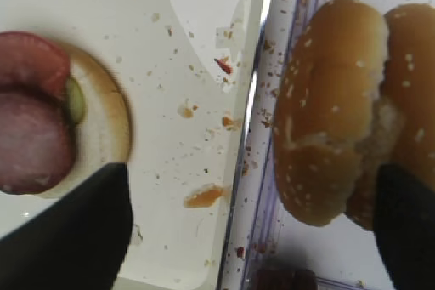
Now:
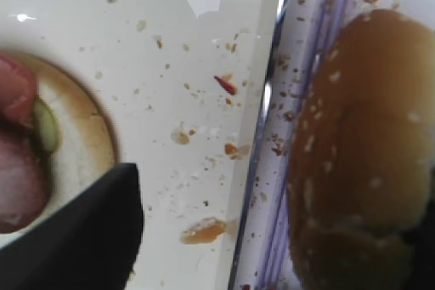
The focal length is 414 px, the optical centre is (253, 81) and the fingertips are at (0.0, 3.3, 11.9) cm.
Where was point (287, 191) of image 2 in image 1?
[274, 141]
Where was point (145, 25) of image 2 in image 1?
[159, 16]
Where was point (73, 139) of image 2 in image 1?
[96, 111]
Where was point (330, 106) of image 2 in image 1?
[305, 63]
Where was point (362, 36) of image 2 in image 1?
[326, 15]
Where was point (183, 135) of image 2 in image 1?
[187, 110]
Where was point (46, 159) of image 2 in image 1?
[73, 129]
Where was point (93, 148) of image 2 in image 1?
[112, 118]
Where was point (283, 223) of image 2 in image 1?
[271, 187]
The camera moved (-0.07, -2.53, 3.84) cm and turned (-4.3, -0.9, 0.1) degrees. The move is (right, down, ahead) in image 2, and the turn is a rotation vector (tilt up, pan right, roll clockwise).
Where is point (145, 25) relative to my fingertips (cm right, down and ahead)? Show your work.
In image 1: (159, 16)
Lens distortion: small
Corrected for the turn = (159, 16) rotated by (4.3, 0.9, -0.1) degrees = (164, -16)
Shift in y = -16 − 25 = -41 px
Pixels from centre = -16 − 81 = -97 px
Depth = (focal length × move down − pixels from centre × move ahead) ÷ shift = (414 × (-2.53) − (-97) × 3.84) ÷ (-41) = (-1047.42 − (-372.48)) ÷ (-41) = -674.94 ÷ (-41) = 16.5 cm
Right of the camera = (x − centre x) × depth ÷ focal length = (145 − 253) × 16.5 ÷ 414 = -4.3 cm
Down from the camera = (y − centre y) × depth ÷ focal length = (25 − 81) × 16.5 ÷ 414 = -2.2 cm
Offset = (right, down, depth) − fingertips = (-4.3, -2.2, 16.5) − (0.0, 3.3, 11.9) = (-4.3, -5.5, 4.6) cm
If I closed now, would that point be between the fingertips? no
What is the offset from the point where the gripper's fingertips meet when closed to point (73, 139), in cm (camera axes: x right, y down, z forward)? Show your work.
In image 1: (96, 111)
Lens distortion: small
Corrected for the turn = (96, 111) rotated by (4.3, 0.9, -0.1) degrees = (104, 80)
Shift in y = 80 − 139 = -59 px
Pixels from centre = 80 − 81 = -1 px
Depth = (focal length × move down − pixels from centre × move ahead) ÷ shift = (414 × (-2.53) − (-1) × 3.84) ÷ (-59) = (-1047.42 − (-3.84)) ÷ (-59) = -1043.58 ÷ (-59) = 17.7 cm
Right of the camera = (x − centre x) × depth ÷ focal length = (73 − 253) × 17.7 ÷ 414 = -7.7 cm
Down from the camera = (y − centre y) × depth ÷ focal length = (139 − 81) × 17.7 ÷ 414 = 2.5 cm
Offset = (right, down, depth) − fingertips = (-7.7, 2.5, 17.7) − (0.0, 3.3, 11.9) = (-7.7, -0.8, 5.8) cm
If I closed now, would that point be between the fingertips? no
